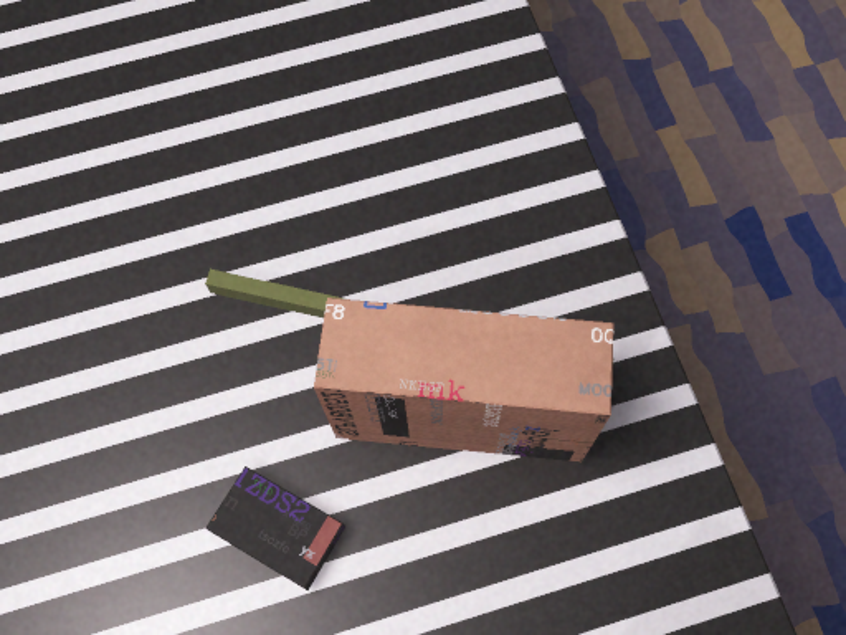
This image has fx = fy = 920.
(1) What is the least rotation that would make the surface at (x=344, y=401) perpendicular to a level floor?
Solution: 0°
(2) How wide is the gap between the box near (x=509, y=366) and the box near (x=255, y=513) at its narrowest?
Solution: 4 centimeters
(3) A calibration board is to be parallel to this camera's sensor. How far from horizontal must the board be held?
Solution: 21°
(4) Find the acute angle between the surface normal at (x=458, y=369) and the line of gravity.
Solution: 0°
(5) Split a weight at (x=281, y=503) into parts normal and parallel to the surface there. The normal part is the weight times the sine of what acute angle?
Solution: 90°
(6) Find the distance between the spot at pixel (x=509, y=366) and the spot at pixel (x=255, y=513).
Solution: 17 centimeters
